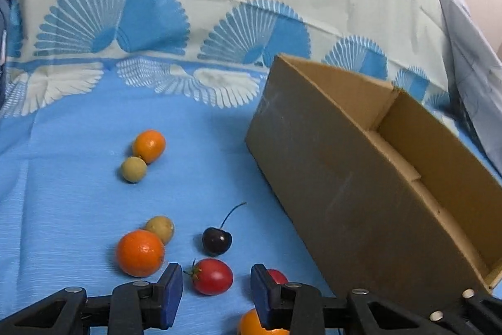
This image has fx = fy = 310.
[request] need width of the red tomato near x=211, y=275
Use cm.
[reply] ~3.3 centimetres
[request] Depth of the red tomato near x=211, y=275 from the viewer (cm)?
[reply] ~23.9 centimetres
